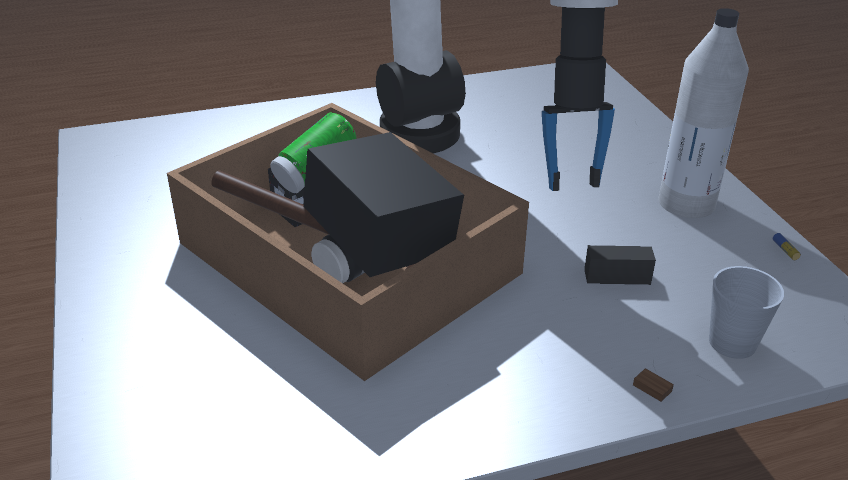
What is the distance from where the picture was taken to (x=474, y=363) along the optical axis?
1.107 m

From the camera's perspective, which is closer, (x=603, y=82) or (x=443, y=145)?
(x=603, y=82)

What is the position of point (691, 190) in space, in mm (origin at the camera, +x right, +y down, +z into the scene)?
(402, -74, 1342)

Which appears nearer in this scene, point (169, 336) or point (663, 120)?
point (169, 336)

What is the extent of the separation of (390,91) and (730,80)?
54.3cm

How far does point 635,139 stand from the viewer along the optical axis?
5.137 feet

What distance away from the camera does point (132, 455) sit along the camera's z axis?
0.985 m

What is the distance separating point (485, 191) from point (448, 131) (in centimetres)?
31.8

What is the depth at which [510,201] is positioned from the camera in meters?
1.194

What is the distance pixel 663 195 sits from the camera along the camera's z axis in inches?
54.51

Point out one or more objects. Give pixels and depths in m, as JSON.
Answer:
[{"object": "battery", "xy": [786, 246], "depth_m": 1.291}, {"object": "box", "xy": [380, 201], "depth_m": 1.075}]

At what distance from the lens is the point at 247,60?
365.7 centimetres

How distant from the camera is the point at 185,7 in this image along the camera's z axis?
4117 millimetres

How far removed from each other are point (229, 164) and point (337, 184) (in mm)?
260

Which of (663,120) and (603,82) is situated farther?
(663,120)

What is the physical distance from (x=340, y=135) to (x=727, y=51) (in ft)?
1.803

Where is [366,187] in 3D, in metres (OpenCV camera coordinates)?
(-0.071, -0.064, 1.096)

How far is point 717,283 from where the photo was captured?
43.83 inches
